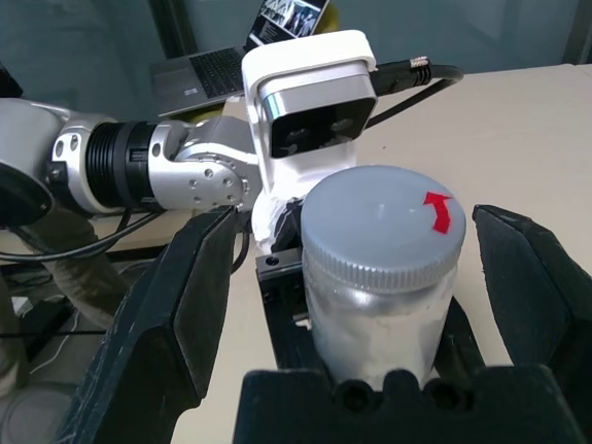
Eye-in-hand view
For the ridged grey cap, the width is 0.04 m.
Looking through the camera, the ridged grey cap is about 0.10 m away.
